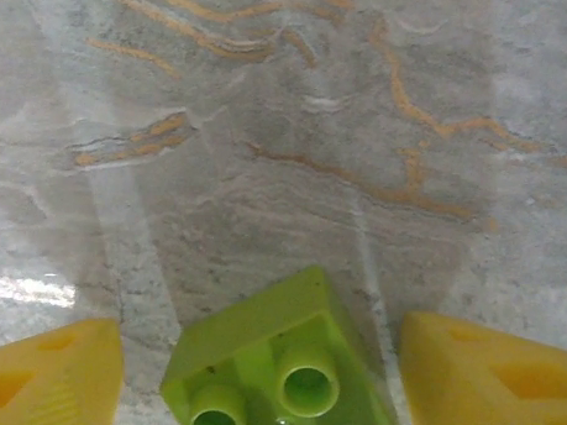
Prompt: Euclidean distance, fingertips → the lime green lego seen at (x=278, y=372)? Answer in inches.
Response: around 0.8 inches

